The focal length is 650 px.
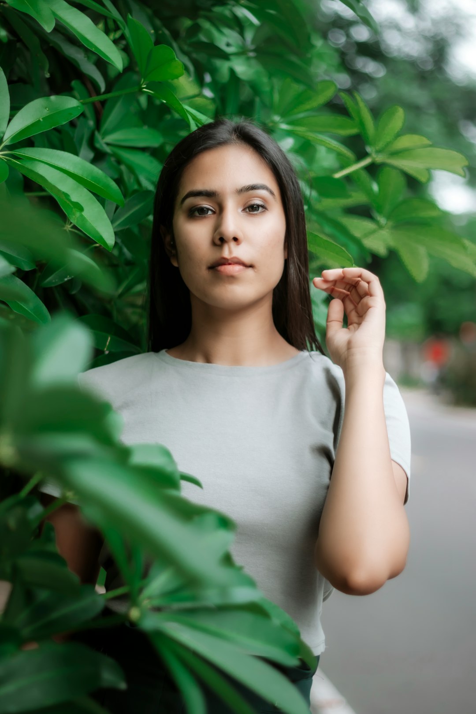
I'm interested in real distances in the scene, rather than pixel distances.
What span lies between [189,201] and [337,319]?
1.03ft

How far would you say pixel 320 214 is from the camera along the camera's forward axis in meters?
1.26

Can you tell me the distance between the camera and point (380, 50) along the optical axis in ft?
27.5

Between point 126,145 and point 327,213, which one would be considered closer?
point 126,145

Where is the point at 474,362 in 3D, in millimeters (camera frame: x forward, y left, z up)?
(11562, -4208, -106)

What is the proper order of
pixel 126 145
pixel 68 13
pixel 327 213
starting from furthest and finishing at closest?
pixel 327 213, pixel 126 145, pixel 68 13

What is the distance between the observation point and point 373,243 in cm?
127

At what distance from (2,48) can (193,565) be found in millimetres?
1009

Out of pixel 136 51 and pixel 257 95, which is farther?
pixel 257 95

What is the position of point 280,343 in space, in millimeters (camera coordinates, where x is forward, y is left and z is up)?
(1170, -76, 24)

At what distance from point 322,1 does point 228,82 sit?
390 centimetres

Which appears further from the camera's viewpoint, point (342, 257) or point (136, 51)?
point (342, 257)

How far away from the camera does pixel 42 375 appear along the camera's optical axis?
0.29 meters

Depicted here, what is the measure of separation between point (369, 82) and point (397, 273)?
3.72m

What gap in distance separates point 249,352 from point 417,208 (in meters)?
0.40

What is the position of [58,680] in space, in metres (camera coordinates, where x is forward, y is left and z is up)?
(0.39, 0.11, -0.19)

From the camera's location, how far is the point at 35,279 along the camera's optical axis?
103 centimetres

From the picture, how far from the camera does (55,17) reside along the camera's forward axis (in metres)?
0.91

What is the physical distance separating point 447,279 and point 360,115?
18723 millimetres

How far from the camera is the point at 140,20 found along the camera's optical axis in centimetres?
112

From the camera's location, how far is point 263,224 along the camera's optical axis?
3.44 ft

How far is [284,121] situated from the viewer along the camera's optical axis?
1.27 metres

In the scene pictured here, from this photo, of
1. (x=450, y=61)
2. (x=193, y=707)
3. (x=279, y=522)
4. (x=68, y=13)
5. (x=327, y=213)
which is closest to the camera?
(x=193, y=707)
